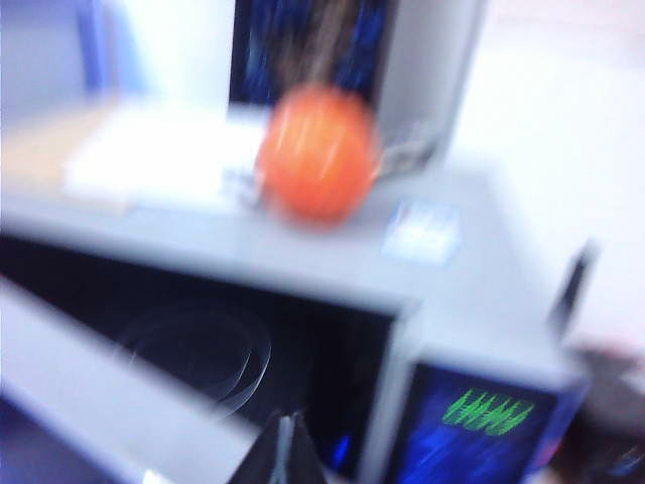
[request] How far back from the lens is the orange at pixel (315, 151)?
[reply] 26.3 cm
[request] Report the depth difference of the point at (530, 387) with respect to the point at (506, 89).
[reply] -34.4 cm
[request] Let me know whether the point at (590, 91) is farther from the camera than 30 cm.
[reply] yes
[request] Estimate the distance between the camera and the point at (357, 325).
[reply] 24.8 cm
